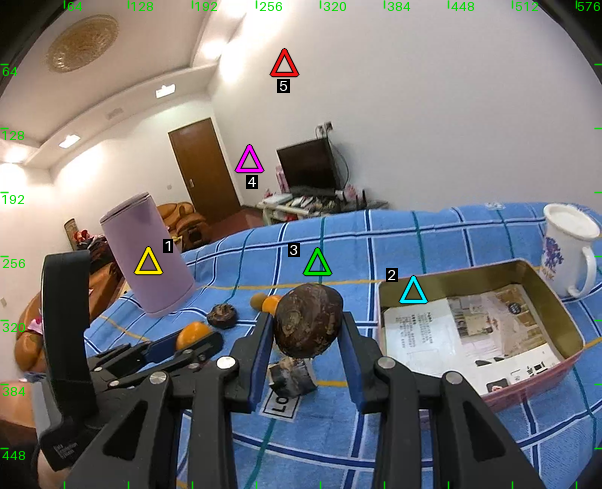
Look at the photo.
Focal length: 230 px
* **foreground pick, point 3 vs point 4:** Point 3.
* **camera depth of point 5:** 156 cm.
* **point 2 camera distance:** 24 cm.
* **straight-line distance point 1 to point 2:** 43 cm.
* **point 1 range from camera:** 36 cm.
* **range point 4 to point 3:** 335 cm.
